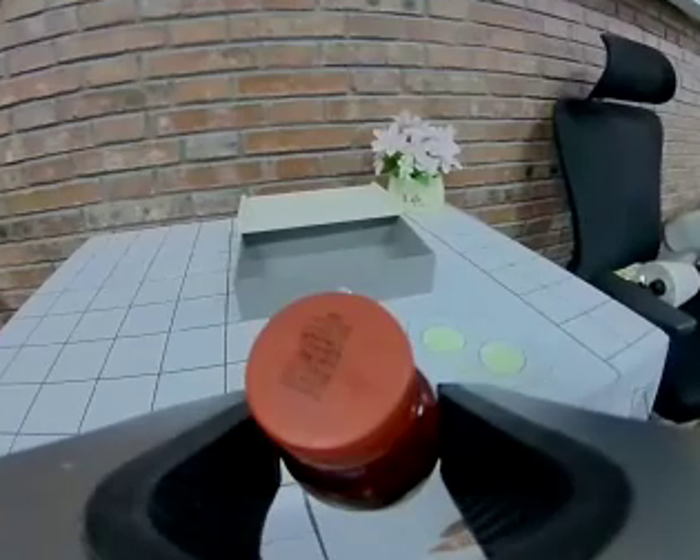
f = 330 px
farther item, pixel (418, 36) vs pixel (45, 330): pixel (418, 36)
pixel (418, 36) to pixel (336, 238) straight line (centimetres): 51.4
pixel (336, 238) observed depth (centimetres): 50.5
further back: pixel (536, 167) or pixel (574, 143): pixel (536, 167)
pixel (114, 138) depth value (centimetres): 55.1
